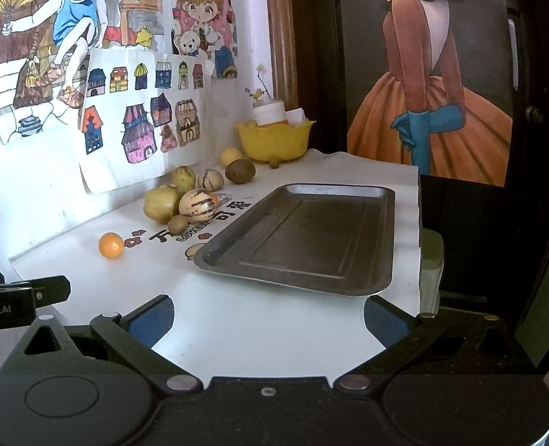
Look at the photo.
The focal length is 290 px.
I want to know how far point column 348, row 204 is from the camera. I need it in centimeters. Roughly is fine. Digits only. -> 46
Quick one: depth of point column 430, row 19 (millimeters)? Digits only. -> 680
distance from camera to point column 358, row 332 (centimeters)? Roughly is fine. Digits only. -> 21
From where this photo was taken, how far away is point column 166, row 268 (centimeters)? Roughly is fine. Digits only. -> 31
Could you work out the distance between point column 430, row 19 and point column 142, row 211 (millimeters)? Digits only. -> 997
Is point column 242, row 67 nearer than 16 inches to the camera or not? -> no
